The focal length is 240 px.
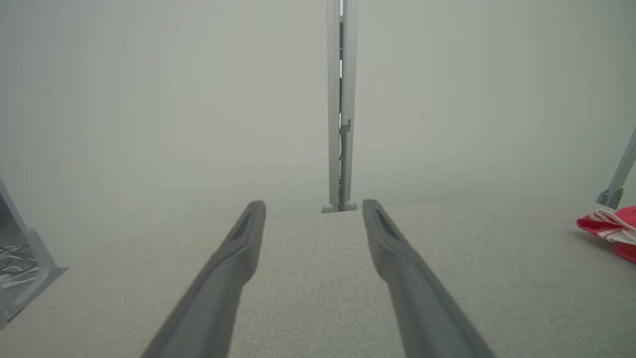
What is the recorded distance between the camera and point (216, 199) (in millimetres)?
738

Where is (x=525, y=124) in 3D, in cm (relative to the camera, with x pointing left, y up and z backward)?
(-64.2, 14.8, -73.3)

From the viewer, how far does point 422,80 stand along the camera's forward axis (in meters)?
0.67

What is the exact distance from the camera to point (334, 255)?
1.160 ft

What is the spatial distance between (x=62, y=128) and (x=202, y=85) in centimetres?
39.5

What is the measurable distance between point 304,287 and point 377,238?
248 millimetres

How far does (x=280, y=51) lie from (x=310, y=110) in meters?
0.16

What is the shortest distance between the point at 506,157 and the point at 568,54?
0.33m

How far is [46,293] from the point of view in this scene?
32.1 centimetres

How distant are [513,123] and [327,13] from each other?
63.6cm

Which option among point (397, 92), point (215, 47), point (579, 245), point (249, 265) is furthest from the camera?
point (397, 92)

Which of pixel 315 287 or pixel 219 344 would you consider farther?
pixel 315 287

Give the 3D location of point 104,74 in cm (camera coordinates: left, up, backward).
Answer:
(51.9, 24.0, -57.9)

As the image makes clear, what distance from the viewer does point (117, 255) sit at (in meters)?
0.40

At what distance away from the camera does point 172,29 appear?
0.56 m

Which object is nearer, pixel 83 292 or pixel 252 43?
pixel 83 292

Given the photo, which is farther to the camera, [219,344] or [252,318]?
[252,318]

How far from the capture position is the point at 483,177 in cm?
79.5

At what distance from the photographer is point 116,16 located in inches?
21.09

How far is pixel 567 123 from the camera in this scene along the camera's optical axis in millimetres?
738

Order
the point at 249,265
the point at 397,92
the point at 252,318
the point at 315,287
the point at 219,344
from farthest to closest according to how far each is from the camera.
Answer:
1. the point at 397,92
2. the point at 315,287
3. the point at 252,318
4. the point at 249,265
5. the point at 219,344

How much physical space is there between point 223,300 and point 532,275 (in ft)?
1.29

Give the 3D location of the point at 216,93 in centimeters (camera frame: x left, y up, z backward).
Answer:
(25.6, 20.2, -62.5)
